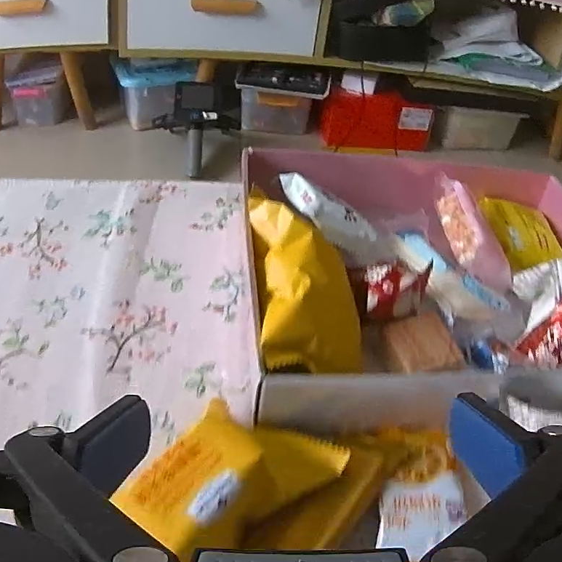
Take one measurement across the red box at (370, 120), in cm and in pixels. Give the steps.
True span ≈ 23.4 cm
Opposite edges: (320, 117), (431, 125)
Span in the image = √((431 - 320)² + (125 - 117)²) = 111 px
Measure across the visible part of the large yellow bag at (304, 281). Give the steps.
True span ≈ 4.5 cm
Opposite edges: (257, 286), (347, 278)
Span in the image = √((347 - 257)² + (286 - 278)²) = 90 px
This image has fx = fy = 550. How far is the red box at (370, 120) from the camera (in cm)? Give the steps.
Distance = focal length · true span / span in the image = 550 · 23.4 / 111 = 115.9 cm
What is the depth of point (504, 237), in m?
0.36
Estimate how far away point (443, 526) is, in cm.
21.2
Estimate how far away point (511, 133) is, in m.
1.17
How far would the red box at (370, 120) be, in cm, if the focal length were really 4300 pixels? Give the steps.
Distance = focal length · true span / span in the image = 4300 · 23.4 / 111 = 906.5 cm
